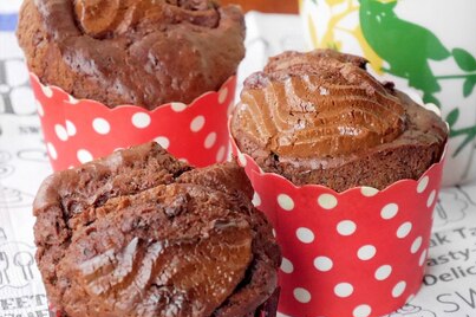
Q: From this vantage point, how far off is the chocolate muffin at (154, 245)? (Unit: centimetres)
A: 34.2 cm
Q: Tell me the distance between the point at (135, 128) and the red polka dot paper cup at (346, 243). (Unit: centimetres)
A: 8.7 cm
Q: Depth reading at the point at (73, 183)? (Unit: centimetres)
A: 36.8 cm
